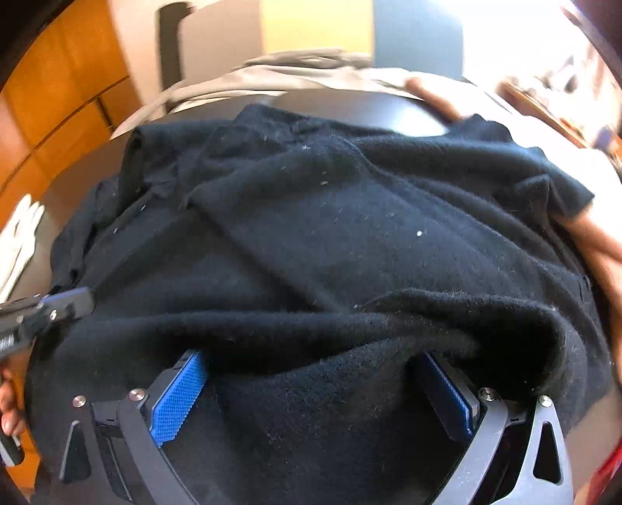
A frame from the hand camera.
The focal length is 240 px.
Which of point [146, 277] and point [205, 116] is the camera farther from?
Answer:
point [205, 116]
How far is point [146, 277] from point [221, 232]?
Answer:
2.5 inches
How far away does point [126, 276] sit from the point where this was shot?
Answer:
5.5 inches
From where this photo was taken, how far away is point [221, 232]?
Answer:
5.7 inches
